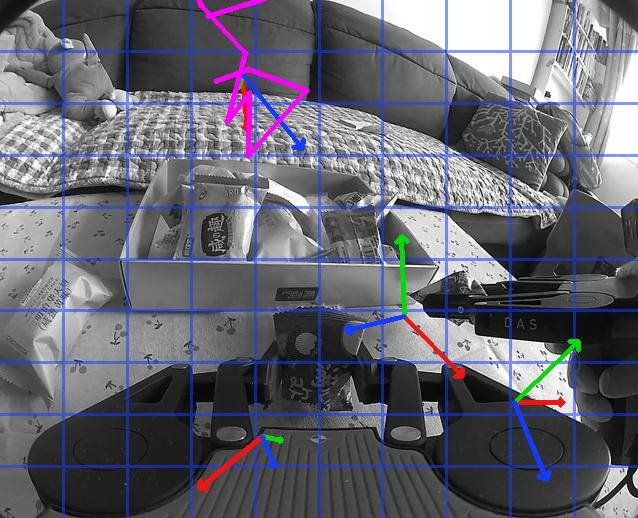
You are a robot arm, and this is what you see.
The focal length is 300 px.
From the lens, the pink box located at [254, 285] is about 204 millimetres away.
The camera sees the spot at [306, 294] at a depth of 223 millimetres.
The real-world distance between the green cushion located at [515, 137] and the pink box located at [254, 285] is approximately 1148 millimetres.
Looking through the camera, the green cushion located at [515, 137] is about 858 millimetres away.
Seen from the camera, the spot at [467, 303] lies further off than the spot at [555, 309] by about 64 millimetres.
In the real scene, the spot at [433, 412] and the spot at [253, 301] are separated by 153 millimetres, point to point.
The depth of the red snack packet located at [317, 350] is 124 millimetres.
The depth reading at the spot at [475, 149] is 957 millimetres.
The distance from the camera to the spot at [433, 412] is 184 millimetres.
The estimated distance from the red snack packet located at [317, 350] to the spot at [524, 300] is 117 millimetres.
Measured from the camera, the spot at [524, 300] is 137 millimetres away.
